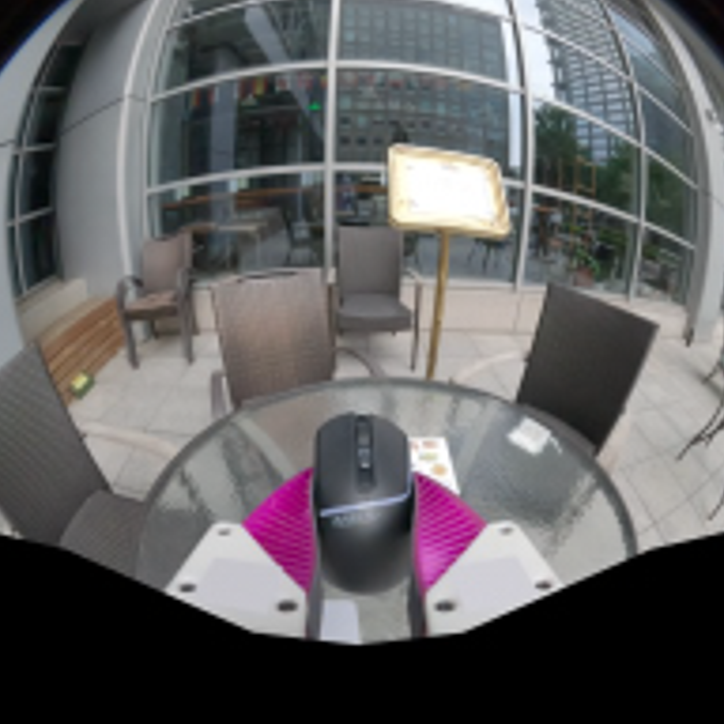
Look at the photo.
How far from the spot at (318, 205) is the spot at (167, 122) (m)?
1.84 metres.
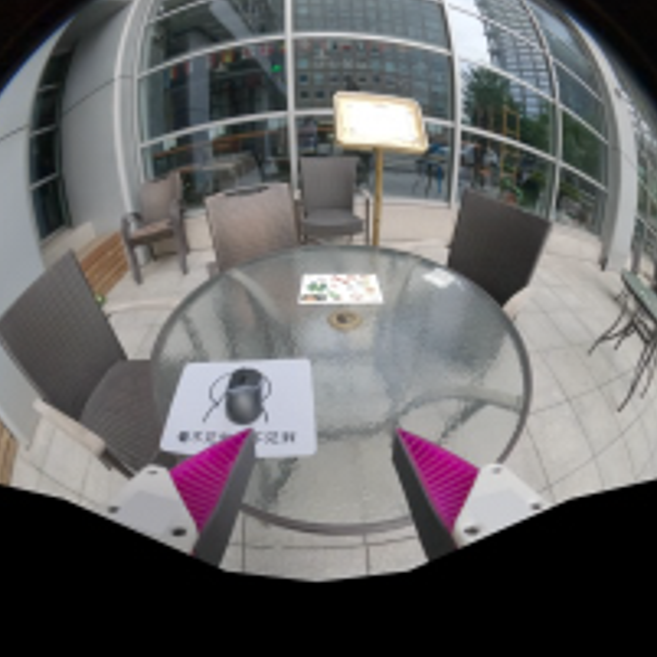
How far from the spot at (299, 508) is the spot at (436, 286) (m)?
0.69 metres.
